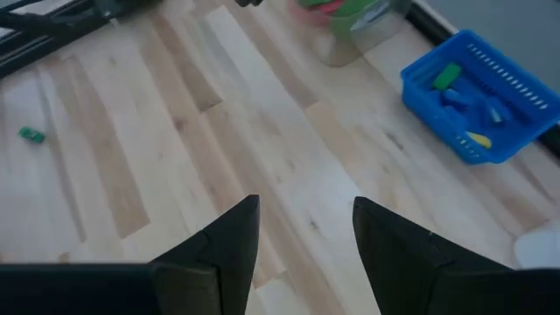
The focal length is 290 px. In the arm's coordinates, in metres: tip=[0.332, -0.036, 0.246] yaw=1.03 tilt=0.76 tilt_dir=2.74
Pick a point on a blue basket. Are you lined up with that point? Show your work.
Blue basket: pixel (493, 78)
Going straight down, the gripper lands at: (318, 253)
Offset right in the picture ≈ 0.236 m
Offset up in the picture ≈ 0.211 m
Picture right, in the arm's axes = (cos(yaw), sin(yaw)) = (cos(1.03), sin(1.03)) = (0.515, 0.857)
Picture up, in the arm's axes = (-sin(yaw), cos(yaw)) = (-0.857, 0.515)
Move = offset right × picture right + offset up × picture up = 0.236 × (0.515, 0.857) + 0.211 × (-0.857, 0.515) = (-0.059, 0.311) m
New position = tip + move = (0.332, -0.036) + (-0.059, 0.311) = (0.273, 0.275) m
Length of the move = √((-0.059)² + 0.311²) = 0.317 m
Lined up (within 0.02 m)? 0.317 ≥ 0.02, so no
